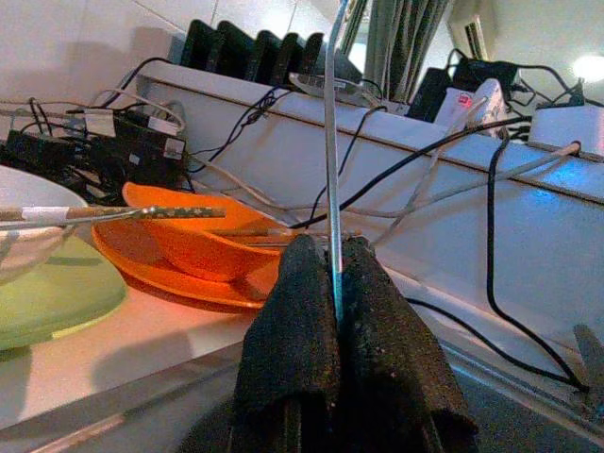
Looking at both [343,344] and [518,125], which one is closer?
[343,344]

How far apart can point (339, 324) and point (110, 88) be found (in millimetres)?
830

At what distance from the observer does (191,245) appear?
322 millimetres

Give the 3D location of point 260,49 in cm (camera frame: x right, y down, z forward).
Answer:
(-7.2, -32.0, 69.6)

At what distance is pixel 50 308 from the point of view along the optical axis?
9.18 inches

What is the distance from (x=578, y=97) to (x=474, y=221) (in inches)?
6.37

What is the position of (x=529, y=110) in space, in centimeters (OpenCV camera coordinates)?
(29.2, -14.3, 47.9)

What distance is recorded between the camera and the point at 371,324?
65mm

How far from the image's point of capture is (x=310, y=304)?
0.067 m

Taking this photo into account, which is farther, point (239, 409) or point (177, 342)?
point (177, 342)

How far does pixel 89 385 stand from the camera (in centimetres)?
19.4

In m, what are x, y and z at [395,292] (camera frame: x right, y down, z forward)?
(0.019, 0.013, 0.074)

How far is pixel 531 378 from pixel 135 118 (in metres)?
0.685

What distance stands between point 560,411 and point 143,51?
0.875m

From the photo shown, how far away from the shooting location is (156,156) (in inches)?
25.06

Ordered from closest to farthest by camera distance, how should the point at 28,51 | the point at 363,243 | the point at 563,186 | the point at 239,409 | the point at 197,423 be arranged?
the point at 239,409, the point at 363,243, the point at 197,423, the point at 563,186, the point at 28,51

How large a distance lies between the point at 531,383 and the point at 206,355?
33.3 centimetres

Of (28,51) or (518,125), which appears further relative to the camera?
(28,51)

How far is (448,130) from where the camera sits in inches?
17.48

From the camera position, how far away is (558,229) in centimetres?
40.8

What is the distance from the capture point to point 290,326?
6.4 centimetres

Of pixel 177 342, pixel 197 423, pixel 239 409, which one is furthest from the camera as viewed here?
pixel 177 342

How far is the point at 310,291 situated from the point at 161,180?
639 mm
